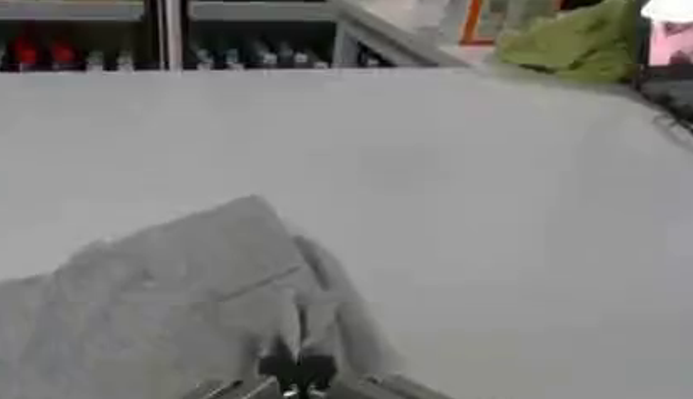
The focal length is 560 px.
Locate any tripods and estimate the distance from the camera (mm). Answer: I don't see the tripods anywhere in the frame.
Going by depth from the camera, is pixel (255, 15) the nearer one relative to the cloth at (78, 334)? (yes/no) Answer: no
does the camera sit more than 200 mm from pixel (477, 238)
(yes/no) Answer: yes
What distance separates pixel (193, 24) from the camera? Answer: 1460 mm
